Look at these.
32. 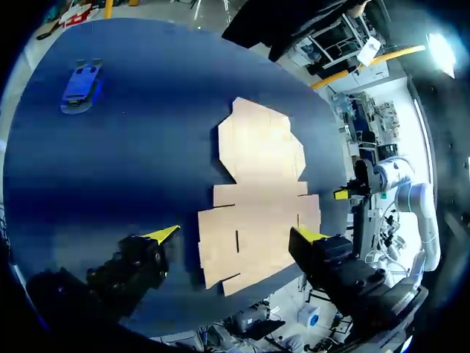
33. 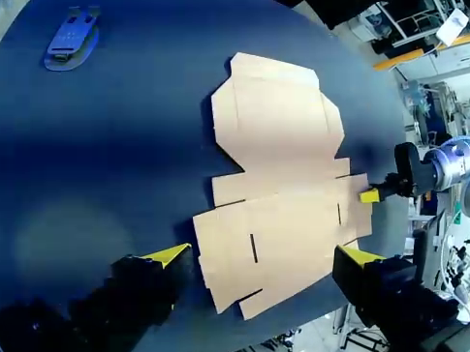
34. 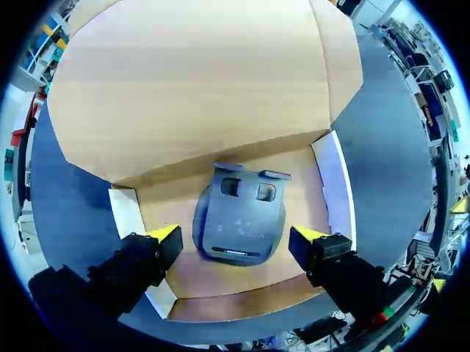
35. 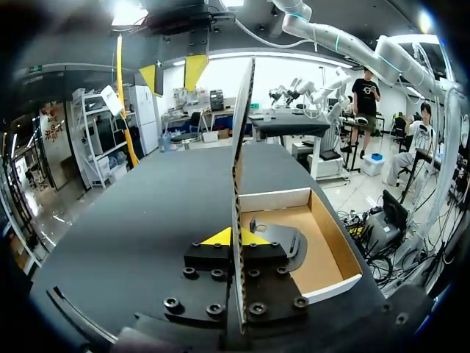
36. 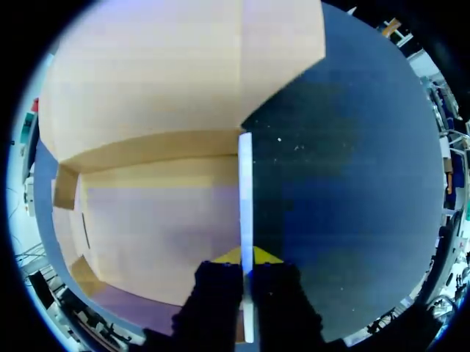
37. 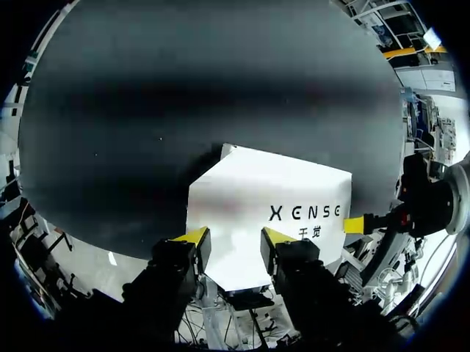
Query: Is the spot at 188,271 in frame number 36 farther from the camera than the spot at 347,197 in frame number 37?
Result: No.
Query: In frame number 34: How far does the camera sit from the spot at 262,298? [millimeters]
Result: 127
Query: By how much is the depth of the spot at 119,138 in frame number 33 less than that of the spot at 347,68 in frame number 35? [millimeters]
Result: 3441
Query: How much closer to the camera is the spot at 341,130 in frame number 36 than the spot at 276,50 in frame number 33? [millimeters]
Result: 201
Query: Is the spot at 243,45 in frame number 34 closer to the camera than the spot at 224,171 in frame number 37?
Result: Yes.
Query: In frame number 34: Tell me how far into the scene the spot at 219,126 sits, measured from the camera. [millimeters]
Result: 91
